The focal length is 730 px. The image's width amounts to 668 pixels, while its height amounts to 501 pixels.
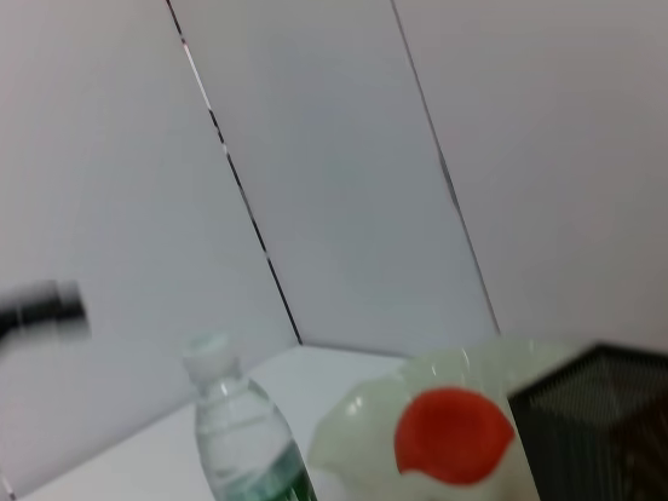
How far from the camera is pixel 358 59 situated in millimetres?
681

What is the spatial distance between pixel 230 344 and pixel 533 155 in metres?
0.274

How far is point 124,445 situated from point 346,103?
480mm

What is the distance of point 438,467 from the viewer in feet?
1.603

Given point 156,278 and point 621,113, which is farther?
point 156,278

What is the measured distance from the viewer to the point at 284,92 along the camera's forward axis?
798mm

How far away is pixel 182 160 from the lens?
36.77 inches

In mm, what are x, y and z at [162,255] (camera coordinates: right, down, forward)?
(-216, 7, 925)

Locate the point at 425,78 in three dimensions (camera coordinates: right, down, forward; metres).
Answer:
(0.077, -0.145, 0.621)

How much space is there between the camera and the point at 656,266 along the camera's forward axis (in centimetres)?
51.5

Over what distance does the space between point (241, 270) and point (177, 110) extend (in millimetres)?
221

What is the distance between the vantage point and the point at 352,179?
2.504ft

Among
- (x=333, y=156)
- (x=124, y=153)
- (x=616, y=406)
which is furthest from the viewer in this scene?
(x=124, y=153)

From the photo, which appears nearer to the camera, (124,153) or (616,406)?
(616,406)

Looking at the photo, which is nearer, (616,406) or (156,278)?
(616,406)

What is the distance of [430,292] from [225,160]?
367mm

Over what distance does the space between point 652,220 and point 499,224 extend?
0.140 meters

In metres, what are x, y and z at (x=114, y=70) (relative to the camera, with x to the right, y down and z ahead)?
(-0.265, -0.217, 0.893)

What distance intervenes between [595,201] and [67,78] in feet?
2.047

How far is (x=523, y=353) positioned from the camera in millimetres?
596

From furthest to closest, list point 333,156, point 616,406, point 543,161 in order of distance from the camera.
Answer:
point 333,156 > point 543,161 > point 616,406

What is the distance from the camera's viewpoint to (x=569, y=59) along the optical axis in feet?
1.655

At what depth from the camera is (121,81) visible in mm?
897
